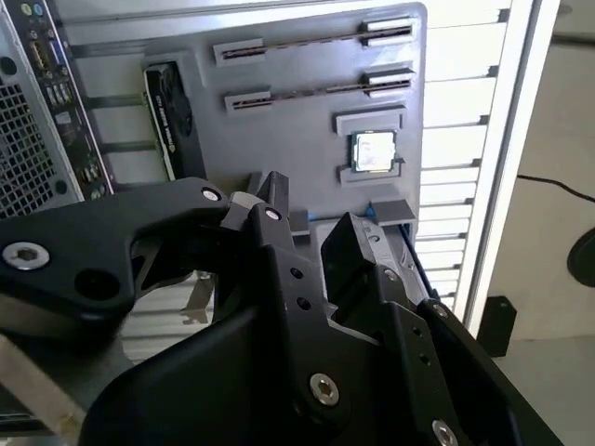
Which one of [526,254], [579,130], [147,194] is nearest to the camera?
[147,194]

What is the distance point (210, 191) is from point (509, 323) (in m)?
1.608

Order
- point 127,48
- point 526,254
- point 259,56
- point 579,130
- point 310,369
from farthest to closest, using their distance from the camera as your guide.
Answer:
point 526,254
point 579,130
point 127,48
point 259,56
point 310,369

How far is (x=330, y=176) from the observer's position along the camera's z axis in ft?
1.095

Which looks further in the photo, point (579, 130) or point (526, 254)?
point (526, 254)

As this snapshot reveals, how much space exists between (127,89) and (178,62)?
0.236 ft

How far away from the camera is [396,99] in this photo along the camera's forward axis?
298 millimetres

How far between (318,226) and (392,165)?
8.5cm

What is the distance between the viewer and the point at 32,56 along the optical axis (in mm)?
241

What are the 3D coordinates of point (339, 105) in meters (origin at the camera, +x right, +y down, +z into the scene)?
(0.036, -0.096, 0.301)

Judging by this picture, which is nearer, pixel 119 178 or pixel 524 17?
pixel 524 17

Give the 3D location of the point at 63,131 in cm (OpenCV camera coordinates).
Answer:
(-17.3, -6.7, 27.0)

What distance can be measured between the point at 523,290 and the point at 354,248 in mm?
1559

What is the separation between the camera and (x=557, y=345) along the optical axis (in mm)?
1514

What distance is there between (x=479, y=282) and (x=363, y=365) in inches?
14.82

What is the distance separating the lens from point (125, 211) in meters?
0.081

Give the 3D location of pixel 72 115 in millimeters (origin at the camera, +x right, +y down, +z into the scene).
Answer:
(-173, -82, 282)

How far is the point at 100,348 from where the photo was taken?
6.3cm

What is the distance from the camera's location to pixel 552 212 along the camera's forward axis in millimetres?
1241

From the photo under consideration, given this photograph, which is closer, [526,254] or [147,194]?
[147,194]

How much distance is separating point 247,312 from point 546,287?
166.6 centimetres

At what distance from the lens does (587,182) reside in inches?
47.32

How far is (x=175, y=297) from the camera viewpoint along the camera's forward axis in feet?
1.357
